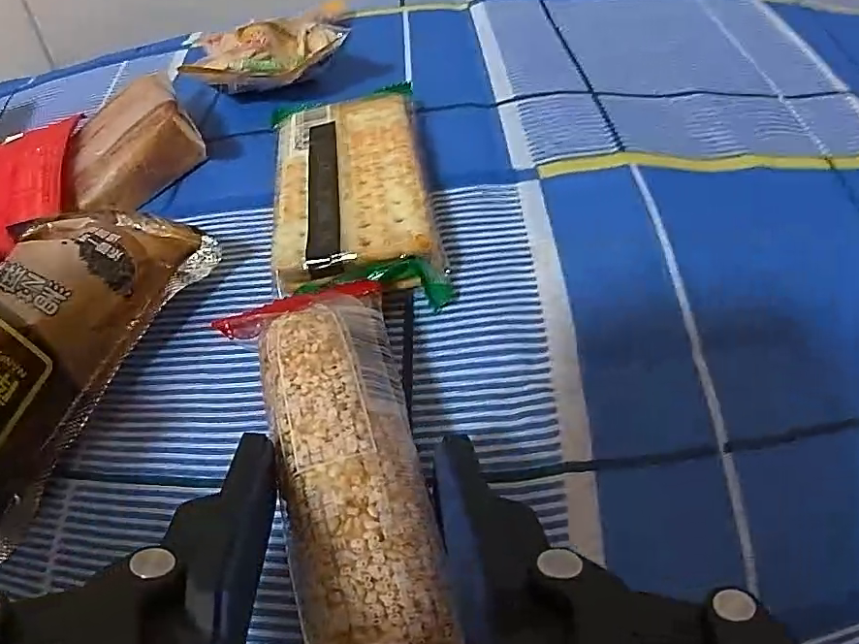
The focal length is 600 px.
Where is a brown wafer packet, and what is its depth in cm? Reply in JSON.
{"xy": [135, 147], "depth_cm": 22.2}
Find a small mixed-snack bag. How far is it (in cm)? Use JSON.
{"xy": [269, 49], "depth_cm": 24.9}
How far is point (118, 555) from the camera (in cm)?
13.2
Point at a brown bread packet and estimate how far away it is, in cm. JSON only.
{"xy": [46, 349], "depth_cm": 15.2}
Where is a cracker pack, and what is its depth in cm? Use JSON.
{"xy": [353, 194], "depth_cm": 17.8}
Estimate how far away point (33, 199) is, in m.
0.214
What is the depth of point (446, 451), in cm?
11.1
